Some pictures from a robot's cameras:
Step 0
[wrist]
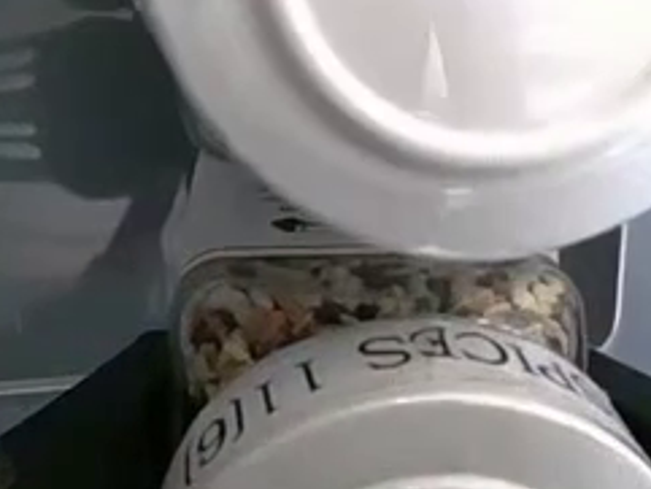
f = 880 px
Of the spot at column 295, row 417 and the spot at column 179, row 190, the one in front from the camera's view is the spot at column 295, row 417.
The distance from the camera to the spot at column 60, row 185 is 0.176 metres.
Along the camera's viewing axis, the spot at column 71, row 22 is 0.166 metres out.
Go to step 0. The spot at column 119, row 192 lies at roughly 0.178 metres from the camera.
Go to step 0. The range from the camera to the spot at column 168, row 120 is 0.174 metres.
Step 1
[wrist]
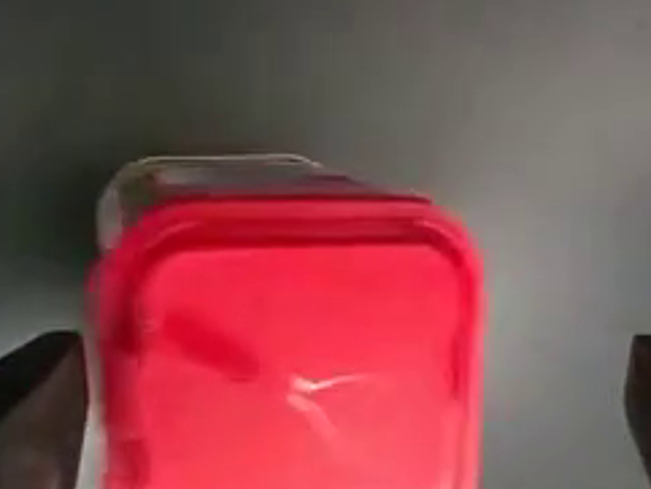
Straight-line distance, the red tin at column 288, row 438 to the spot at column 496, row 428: 0.114 metres.
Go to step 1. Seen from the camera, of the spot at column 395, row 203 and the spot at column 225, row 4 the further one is the spot at column 225, row 4.
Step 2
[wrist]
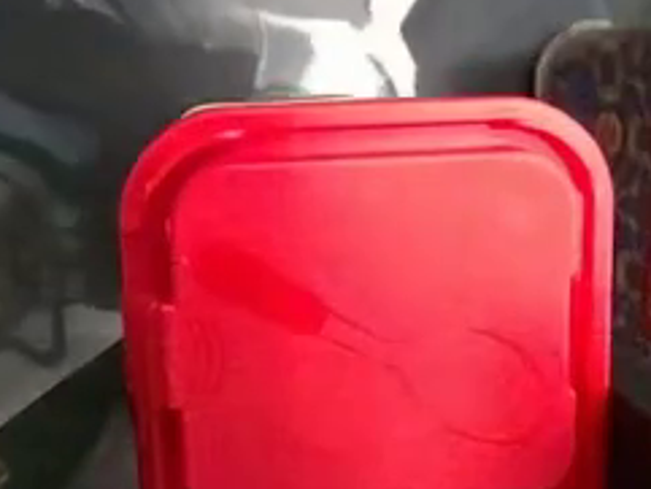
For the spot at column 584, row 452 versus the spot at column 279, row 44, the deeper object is the spot at column 279, row 44.
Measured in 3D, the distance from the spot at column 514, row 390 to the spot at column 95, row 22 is 0.114 metres.
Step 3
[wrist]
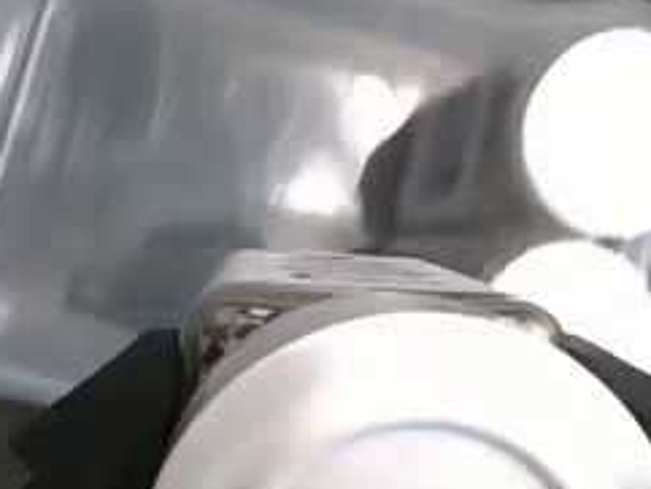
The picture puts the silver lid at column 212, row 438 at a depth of 0.071 metres.
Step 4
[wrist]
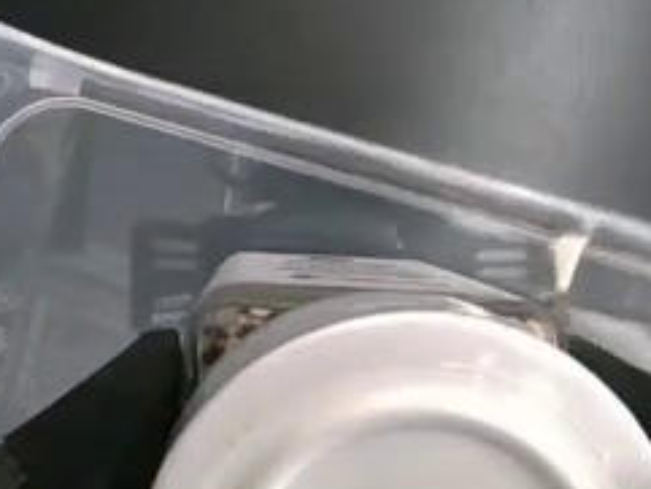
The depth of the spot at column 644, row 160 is 0.200 metres.
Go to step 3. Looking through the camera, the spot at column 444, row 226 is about 0.249 metres away.
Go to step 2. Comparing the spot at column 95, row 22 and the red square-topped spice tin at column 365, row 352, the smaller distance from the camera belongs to the red square-topped spice tin at column 365, row 352.
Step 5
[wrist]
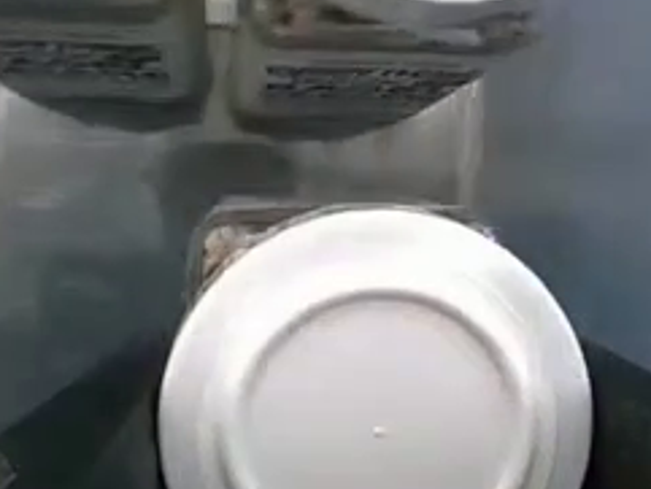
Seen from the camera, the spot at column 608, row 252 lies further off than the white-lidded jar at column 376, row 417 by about 0.120 metres.
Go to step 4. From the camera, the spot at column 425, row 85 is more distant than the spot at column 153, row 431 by 0.111 metres.
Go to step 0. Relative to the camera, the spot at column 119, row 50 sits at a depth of 0.169 metres.
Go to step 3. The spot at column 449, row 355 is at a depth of 0.074 metres.
